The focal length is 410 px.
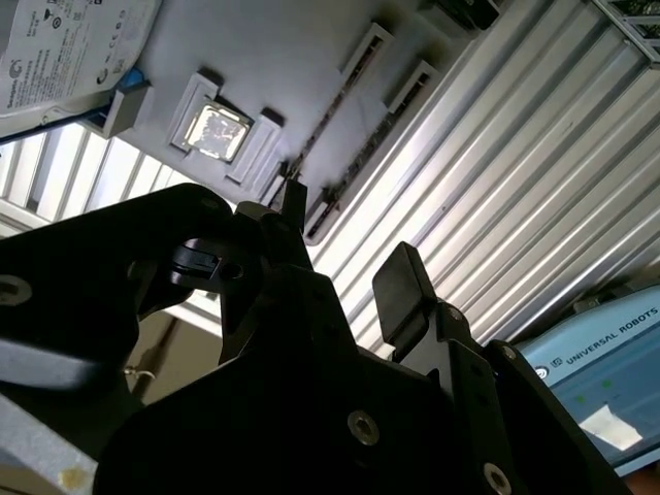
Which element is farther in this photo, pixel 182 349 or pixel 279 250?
pixel 182 349

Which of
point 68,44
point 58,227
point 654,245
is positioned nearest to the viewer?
point 58,227

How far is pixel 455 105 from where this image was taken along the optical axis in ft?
0.92

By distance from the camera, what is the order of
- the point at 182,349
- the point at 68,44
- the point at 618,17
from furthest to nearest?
the point at 182,349
the point at 618,17
the point at 68,44

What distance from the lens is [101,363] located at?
0.201 feet

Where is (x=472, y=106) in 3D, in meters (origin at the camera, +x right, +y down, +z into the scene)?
(0.099, -0.097, 0.280)

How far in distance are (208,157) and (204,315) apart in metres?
0.16

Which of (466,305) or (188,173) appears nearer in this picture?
(188,173)

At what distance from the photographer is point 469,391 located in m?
0.08

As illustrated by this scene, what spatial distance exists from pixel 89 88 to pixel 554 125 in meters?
0.30

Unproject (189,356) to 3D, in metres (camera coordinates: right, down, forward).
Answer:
(-0.159, 0.125, 0.462)

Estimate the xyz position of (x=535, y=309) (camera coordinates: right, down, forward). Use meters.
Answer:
(0.187, 0.057, 0.367)

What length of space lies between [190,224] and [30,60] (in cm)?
13.4

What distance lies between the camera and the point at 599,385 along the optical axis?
0.37 meters

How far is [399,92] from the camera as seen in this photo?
0.823ft

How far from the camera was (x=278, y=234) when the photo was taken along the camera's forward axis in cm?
11.3

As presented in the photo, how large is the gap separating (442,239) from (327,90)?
150 mm

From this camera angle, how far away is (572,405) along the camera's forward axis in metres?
0.38

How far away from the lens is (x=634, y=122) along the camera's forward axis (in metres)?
0.28

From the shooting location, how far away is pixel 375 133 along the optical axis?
283 mm

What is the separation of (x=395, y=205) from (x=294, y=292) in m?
0.24

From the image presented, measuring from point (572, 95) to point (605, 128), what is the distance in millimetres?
37
